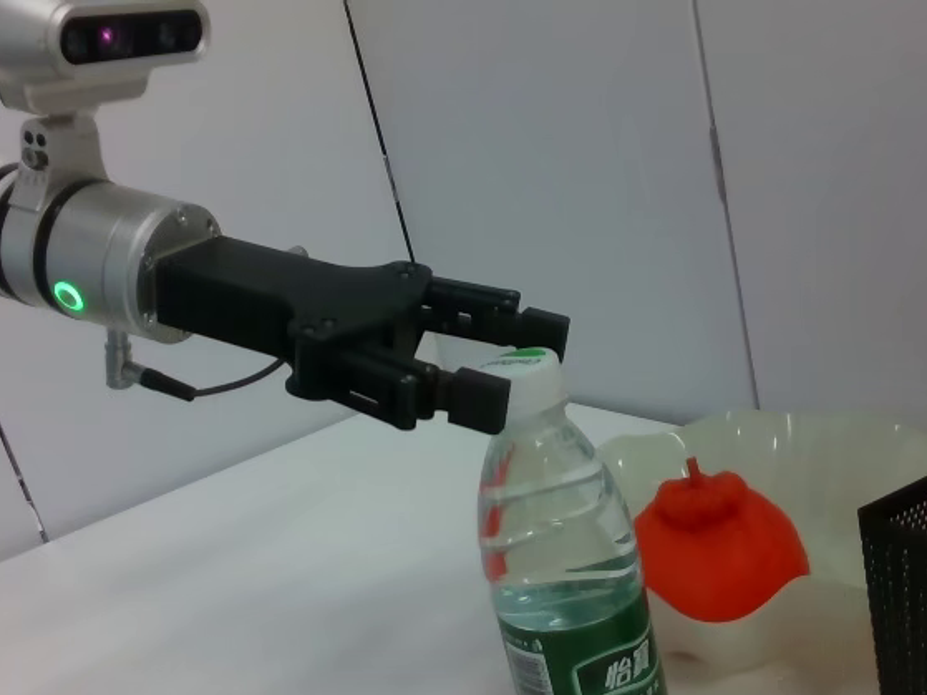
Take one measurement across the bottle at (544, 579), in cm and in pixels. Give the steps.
Actual size ≈ 5.7 cm
Opposite edges: (492, 590), (639, 560)
Apparent size = √((639 - 492)² + (590 - 560)²) = 150 px
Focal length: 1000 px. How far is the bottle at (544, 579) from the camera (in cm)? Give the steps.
Distance = focal length · actual size / apparent size = 1000 · 5.7 / 150 = 38.0 cm
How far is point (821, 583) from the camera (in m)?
0.399
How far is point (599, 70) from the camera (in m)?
0.697
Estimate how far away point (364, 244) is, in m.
0.965
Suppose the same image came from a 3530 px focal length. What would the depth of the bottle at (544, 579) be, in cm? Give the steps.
Distance = focal length · actual size / apparent size = 3530 · 5.7 / 150 = 134.1 cm
